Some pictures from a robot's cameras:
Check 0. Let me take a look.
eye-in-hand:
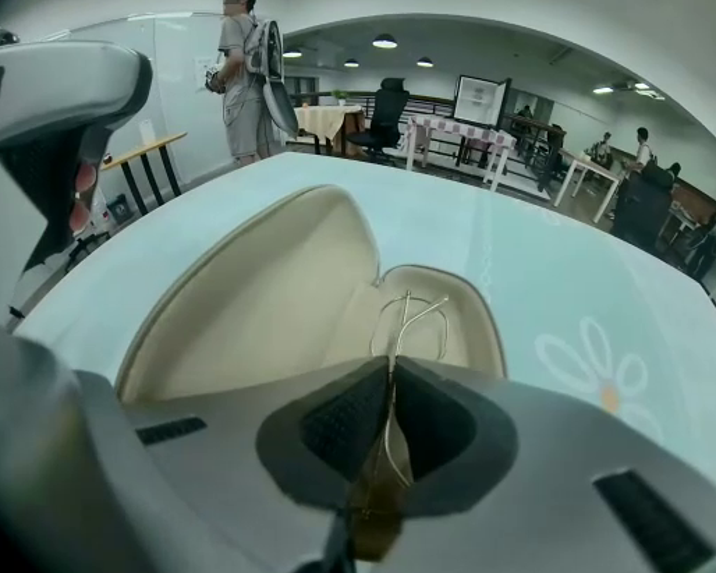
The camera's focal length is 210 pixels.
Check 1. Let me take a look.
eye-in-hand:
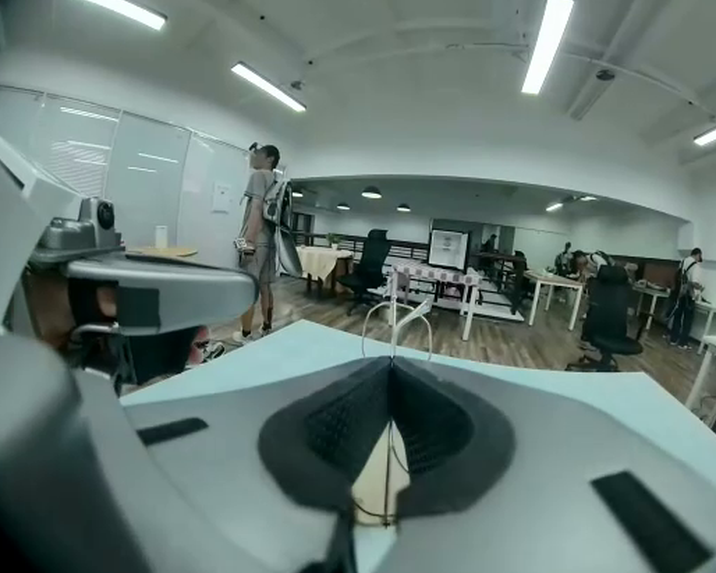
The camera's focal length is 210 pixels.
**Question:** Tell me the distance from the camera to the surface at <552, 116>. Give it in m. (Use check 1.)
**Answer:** 1.71 m

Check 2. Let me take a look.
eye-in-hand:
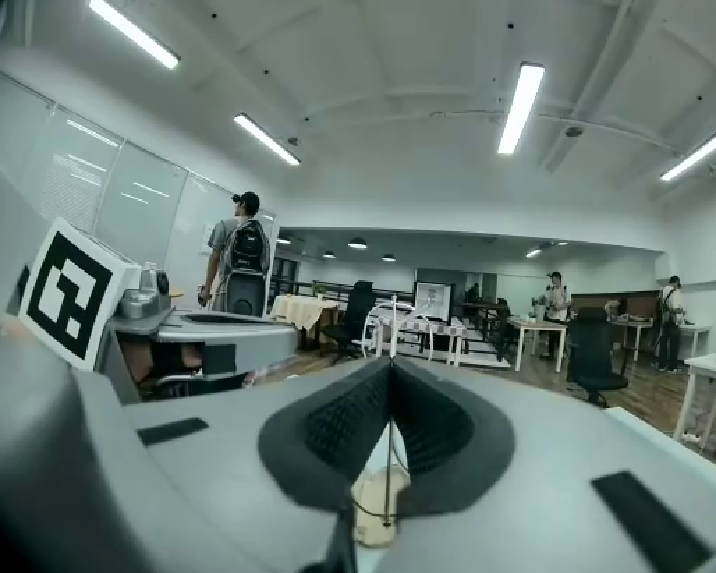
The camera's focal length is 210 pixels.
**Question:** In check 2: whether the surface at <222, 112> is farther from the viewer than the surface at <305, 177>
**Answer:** nope

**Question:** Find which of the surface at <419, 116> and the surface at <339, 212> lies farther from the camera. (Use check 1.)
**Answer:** the surface at <339, 212>

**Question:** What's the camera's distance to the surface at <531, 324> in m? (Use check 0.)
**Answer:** 0.15 m

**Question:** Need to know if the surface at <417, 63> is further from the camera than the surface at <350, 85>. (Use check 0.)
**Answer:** nope

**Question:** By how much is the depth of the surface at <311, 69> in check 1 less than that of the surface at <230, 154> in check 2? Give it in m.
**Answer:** 0.74 m

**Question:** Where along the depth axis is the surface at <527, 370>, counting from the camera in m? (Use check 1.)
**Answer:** 0.46 m

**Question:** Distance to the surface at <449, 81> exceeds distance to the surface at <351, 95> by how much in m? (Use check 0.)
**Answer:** 0.54 m

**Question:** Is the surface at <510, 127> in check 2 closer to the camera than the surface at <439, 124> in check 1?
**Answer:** yep

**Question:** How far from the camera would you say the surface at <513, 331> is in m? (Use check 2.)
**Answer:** 3.72 m

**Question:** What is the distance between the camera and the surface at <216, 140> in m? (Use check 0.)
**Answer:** 2.49 m

